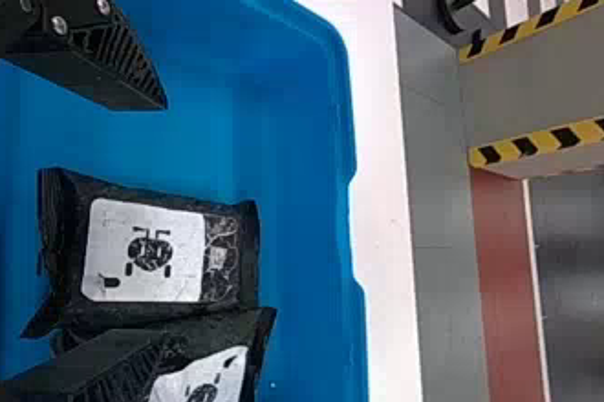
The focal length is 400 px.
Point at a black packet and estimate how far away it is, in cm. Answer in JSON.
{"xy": [145, 247], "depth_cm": 22.9}
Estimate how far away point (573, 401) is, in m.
3.07
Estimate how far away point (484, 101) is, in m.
2.22
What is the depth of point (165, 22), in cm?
26.1
